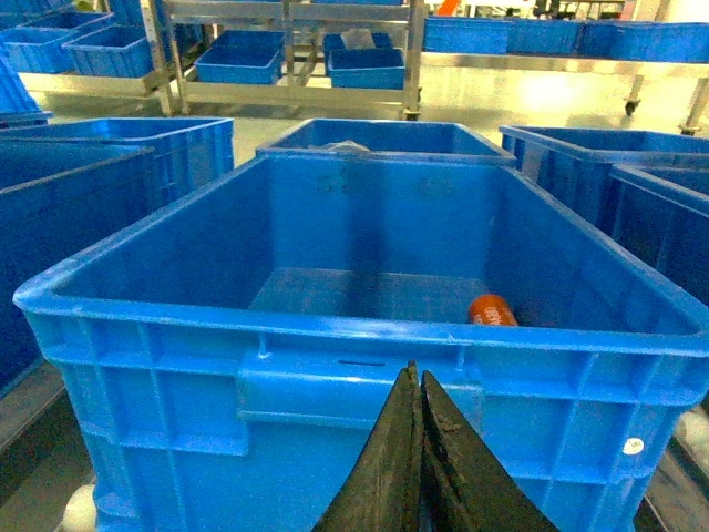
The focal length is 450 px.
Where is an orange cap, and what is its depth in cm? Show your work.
Position in the image: (490, 310)
Endpoints: (469, 308), (511, 310)
Size in pixels = sqrt((511 - 469)^2 + (310 - 308)^2) = 42 px
Actual size ≈ 4.3 cm
Depth = focal length * actual size / size in pixels = 450 * 4.3 / 42 = 46.1 cm
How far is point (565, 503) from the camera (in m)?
0.226
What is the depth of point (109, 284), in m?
0.250
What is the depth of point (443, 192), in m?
0.570
